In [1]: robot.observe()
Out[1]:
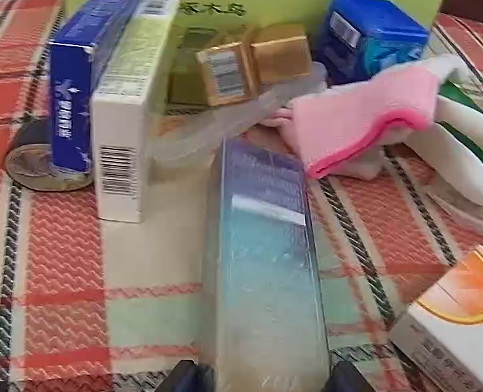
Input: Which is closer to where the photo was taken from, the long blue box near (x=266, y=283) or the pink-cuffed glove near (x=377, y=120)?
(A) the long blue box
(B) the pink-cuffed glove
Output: (A)
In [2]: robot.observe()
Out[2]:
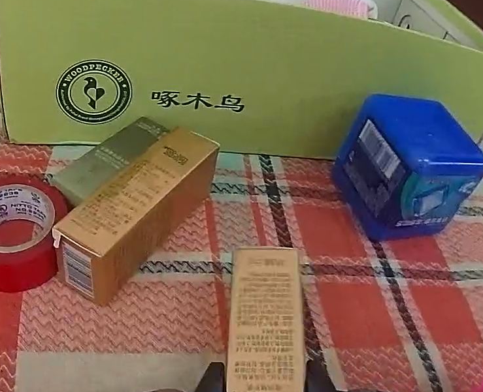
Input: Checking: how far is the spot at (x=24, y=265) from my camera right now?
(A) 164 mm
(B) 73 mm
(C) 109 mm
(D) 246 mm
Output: (A)
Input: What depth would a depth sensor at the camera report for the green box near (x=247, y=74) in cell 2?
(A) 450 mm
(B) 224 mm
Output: (B)
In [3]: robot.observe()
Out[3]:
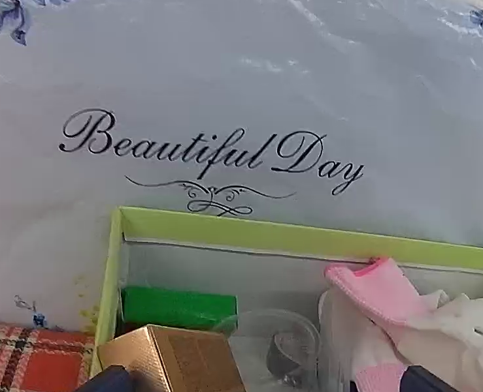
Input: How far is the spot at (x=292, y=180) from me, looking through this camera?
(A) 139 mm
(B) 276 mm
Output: (B)
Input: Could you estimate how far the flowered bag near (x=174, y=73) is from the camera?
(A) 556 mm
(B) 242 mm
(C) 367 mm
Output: (B)
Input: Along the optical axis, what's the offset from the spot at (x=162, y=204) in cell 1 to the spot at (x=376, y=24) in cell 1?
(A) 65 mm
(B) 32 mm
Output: (A)
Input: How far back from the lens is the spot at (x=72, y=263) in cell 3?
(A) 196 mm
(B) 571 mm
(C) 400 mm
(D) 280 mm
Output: (D)
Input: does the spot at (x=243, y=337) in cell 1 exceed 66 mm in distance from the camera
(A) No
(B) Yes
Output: (B)
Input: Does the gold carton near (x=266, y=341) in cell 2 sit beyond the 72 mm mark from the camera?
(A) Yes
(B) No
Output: (A)
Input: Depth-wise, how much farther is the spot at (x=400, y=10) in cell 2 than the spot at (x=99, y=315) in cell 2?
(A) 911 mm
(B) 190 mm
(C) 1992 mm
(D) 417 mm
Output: (B)
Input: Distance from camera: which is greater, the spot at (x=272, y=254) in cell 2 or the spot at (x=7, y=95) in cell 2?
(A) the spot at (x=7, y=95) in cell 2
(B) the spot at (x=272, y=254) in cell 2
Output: (A)
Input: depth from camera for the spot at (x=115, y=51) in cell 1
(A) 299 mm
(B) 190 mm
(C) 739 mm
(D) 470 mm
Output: (B)
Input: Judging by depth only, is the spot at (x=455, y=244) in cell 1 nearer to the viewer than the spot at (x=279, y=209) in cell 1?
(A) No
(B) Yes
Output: (A)
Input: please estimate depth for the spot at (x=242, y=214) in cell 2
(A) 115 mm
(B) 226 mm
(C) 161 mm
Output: (B)
